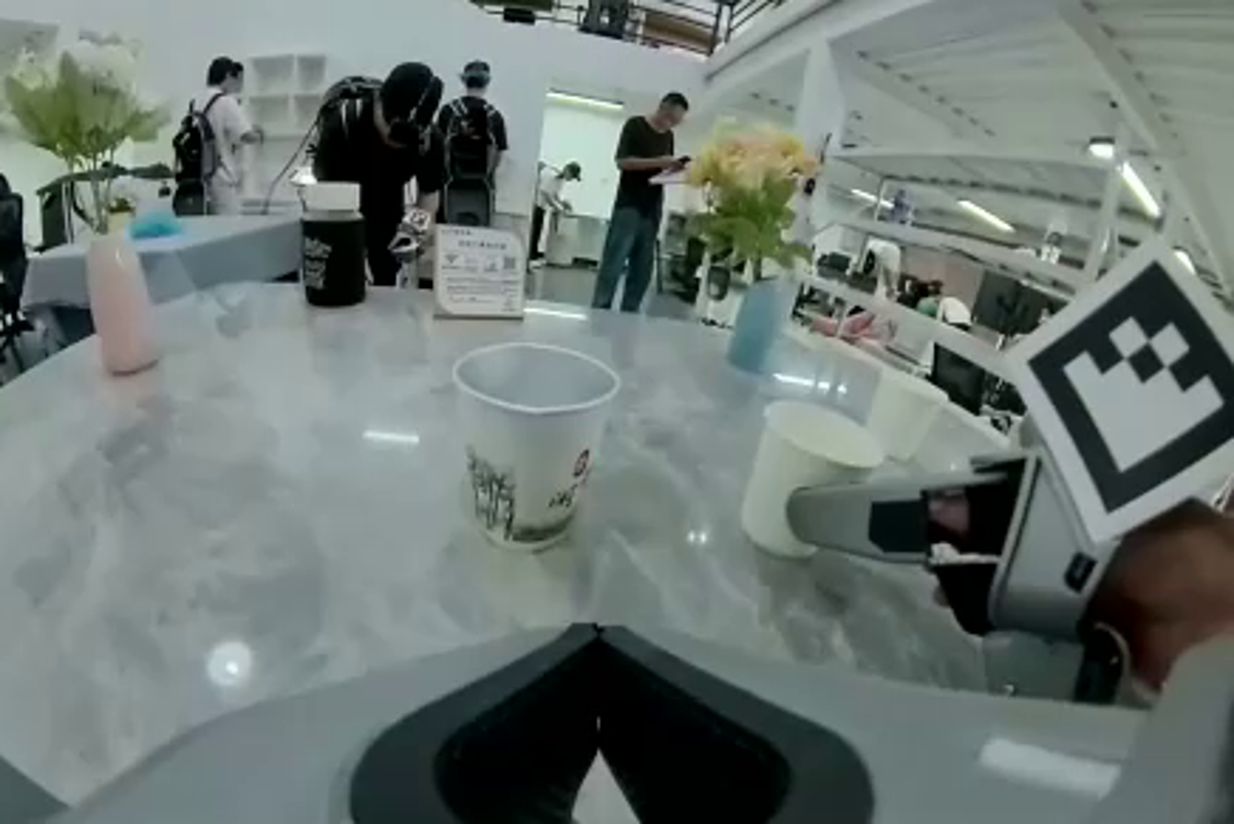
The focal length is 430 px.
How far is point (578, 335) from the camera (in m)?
0.547
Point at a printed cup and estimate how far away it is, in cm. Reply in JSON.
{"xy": [533, 440], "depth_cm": 17.1}
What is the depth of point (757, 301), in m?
0.503
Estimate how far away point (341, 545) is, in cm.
18.8
